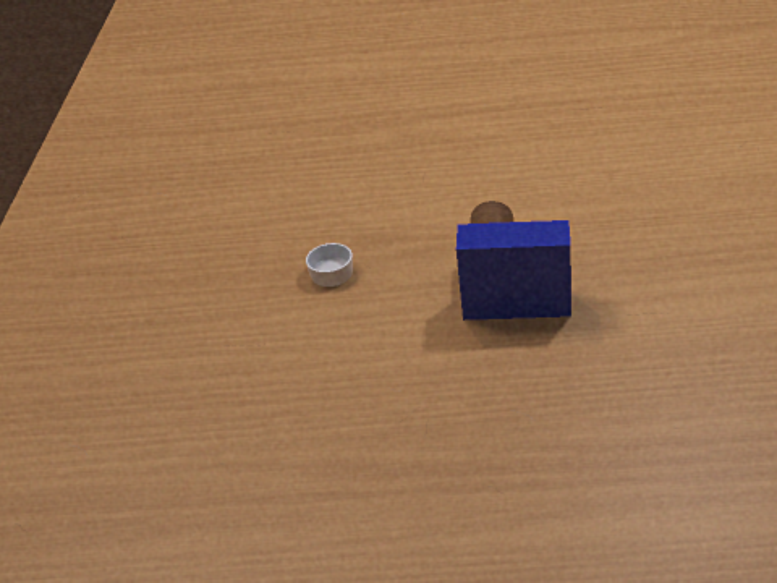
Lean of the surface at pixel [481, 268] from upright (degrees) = 0°
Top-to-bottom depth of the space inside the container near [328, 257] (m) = 0.014 metres
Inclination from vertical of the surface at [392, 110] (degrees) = 90°
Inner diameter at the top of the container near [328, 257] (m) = 0.037 metres
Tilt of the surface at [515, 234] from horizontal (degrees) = 0°
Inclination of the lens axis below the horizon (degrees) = 40°
